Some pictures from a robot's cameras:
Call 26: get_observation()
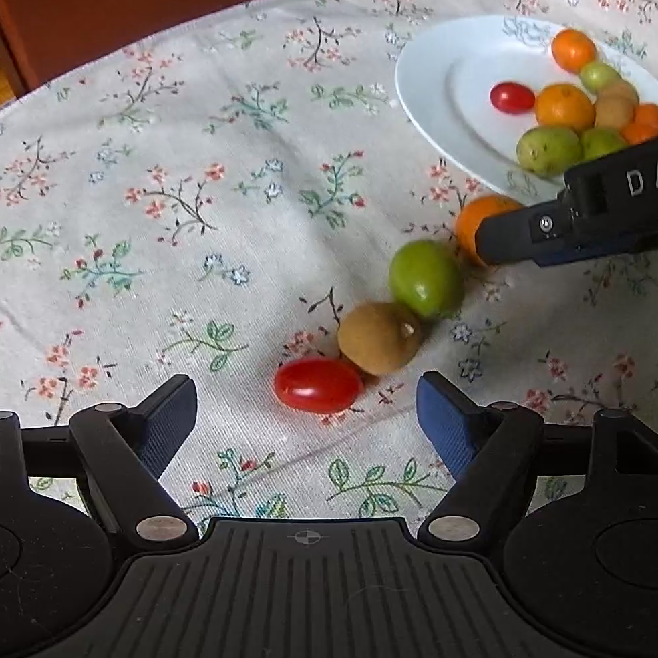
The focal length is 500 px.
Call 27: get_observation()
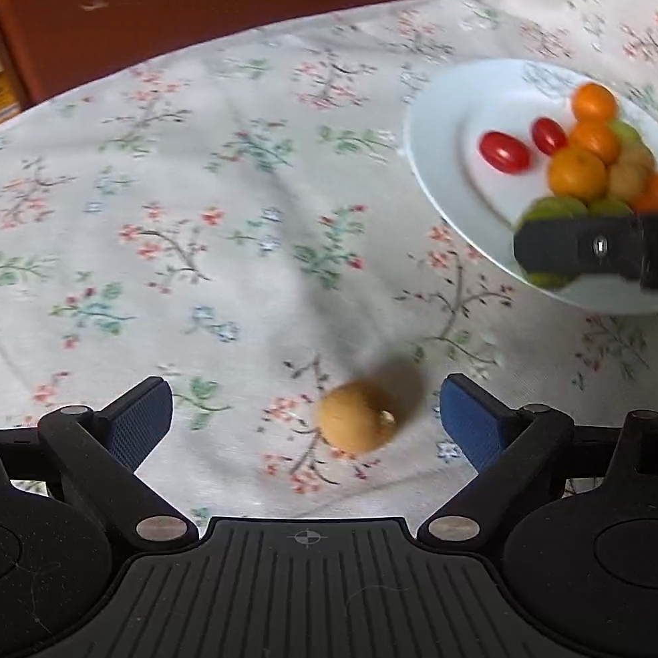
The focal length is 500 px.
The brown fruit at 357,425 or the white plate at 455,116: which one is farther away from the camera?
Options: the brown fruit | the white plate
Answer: the white plate
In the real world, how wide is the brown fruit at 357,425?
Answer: 0.027 metres
